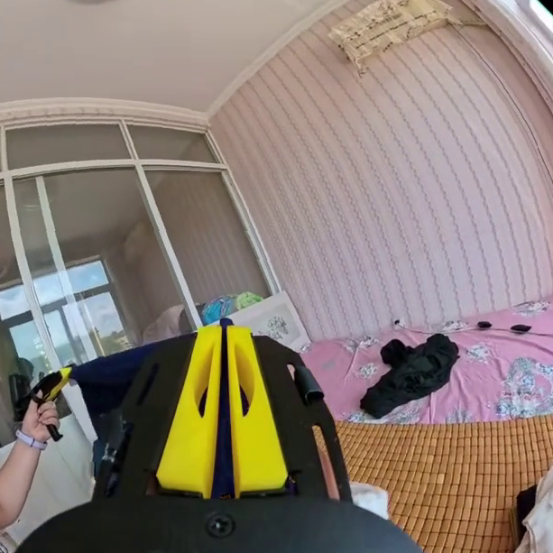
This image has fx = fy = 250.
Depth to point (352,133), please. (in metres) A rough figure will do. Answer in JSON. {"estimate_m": 1.73}
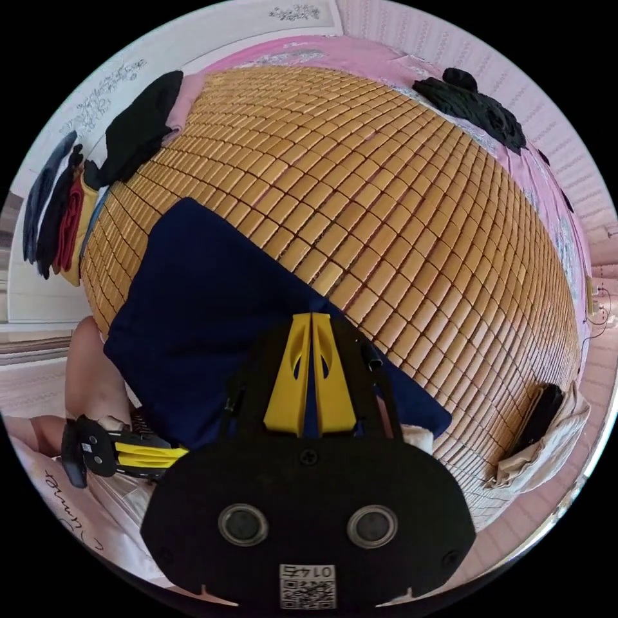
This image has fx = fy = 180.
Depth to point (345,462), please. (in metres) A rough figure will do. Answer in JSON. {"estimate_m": 0.04}
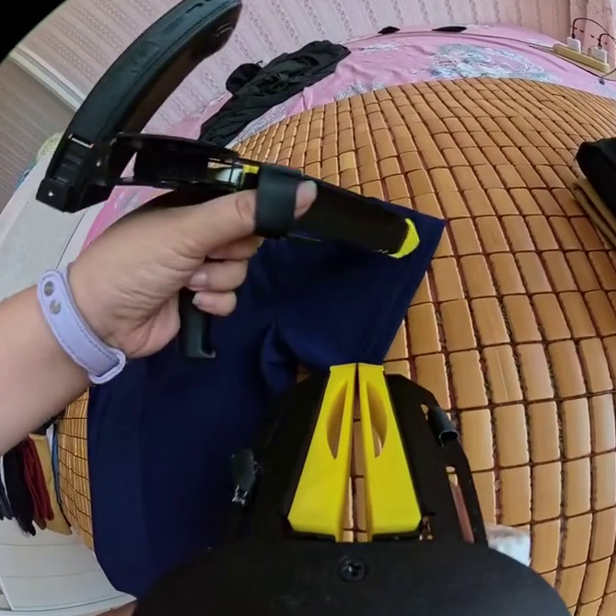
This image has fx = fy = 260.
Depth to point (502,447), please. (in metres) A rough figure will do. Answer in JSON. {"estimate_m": 0.11}
